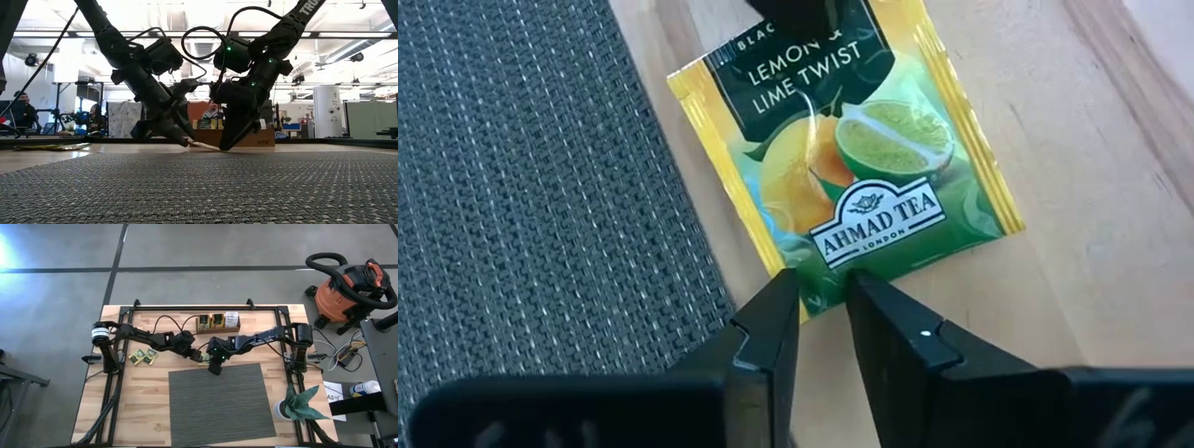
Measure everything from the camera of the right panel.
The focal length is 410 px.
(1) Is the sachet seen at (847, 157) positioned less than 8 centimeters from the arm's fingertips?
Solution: Yes.
